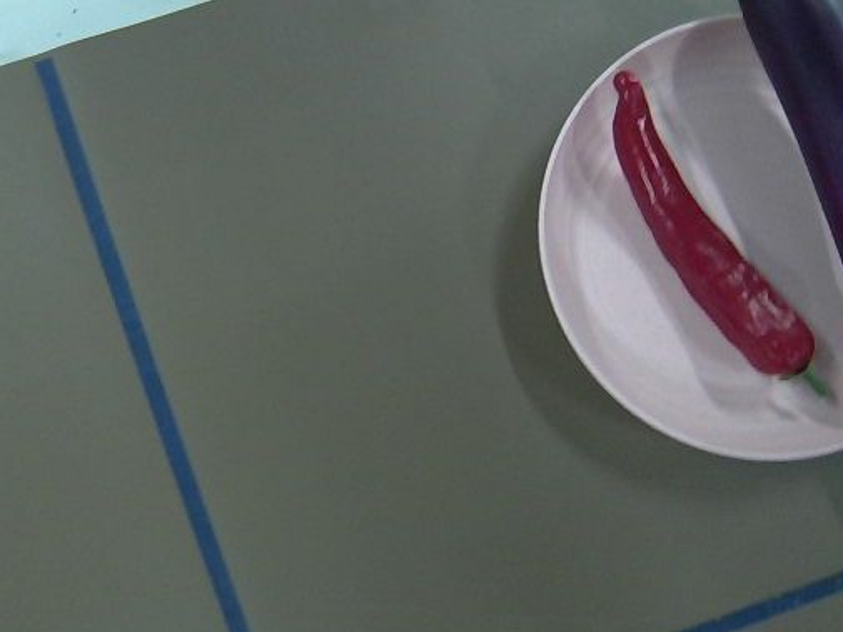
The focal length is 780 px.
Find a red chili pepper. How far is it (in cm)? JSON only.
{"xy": [740, 302], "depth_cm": 39.7}
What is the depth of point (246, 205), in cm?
40.7
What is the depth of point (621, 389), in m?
0.382
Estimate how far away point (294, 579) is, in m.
0.397
